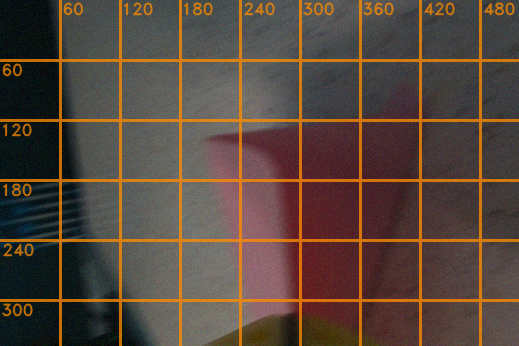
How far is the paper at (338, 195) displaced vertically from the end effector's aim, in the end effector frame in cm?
Up 2.2 cm
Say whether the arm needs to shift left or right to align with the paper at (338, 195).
Right
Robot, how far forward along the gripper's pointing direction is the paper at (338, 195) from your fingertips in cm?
2.9 cm
